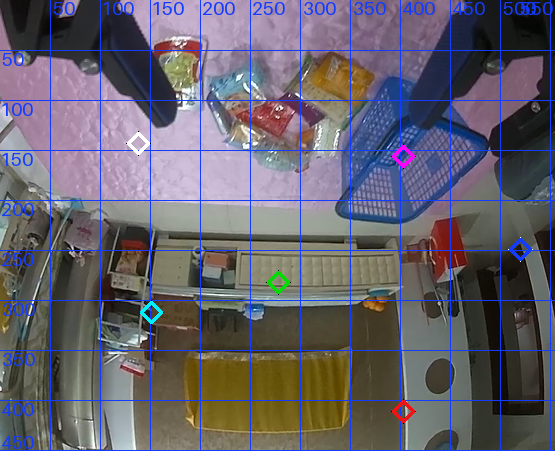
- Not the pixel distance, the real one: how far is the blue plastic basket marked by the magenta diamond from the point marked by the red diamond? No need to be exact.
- 2.0 metres.
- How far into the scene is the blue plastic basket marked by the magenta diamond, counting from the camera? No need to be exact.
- 0.5 metres.
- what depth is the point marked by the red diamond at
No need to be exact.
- 1.6 metres.
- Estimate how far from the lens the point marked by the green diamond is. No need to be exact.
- 1.7 metres.
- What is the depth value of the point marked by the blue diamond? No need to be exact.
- 2.2 metres.
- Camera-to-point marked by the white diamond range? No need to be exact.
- 0.5 metres.
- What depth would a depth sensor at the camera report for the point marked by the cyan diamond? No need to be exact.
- 1.7 metres.
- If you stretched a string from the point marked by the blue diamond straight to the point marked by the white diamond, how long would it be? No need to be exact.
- 3.4 metres.
